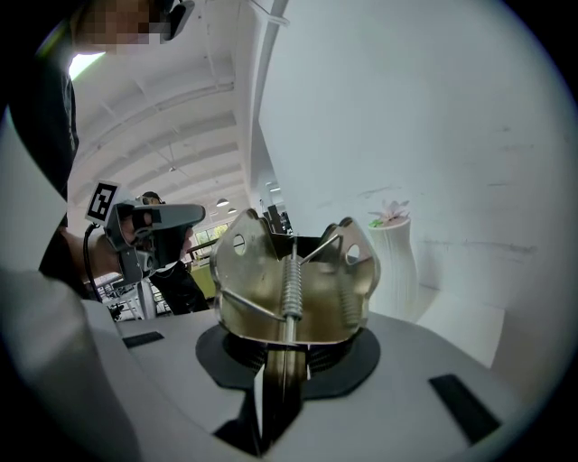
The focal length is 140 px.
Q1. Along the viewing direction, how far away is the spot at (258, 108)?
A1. 1064 millimeters

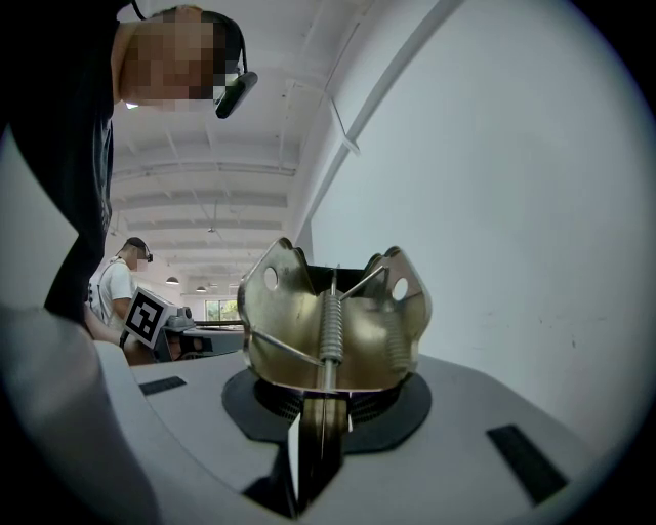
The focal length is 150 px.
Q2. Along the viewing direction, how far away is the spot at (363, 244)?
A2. 799 millimeters

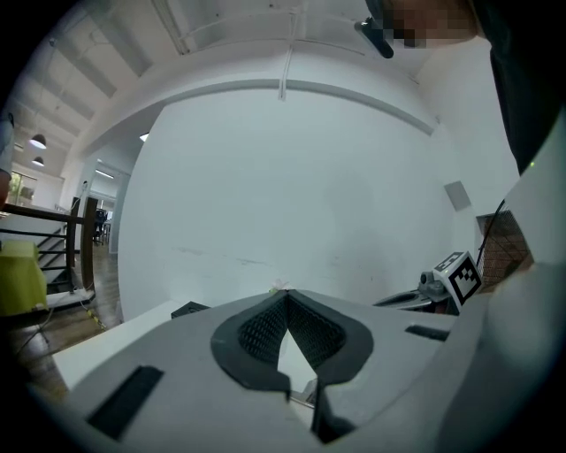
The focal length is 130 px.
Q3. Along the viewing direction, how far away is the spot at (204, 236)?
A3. 563 millimeters

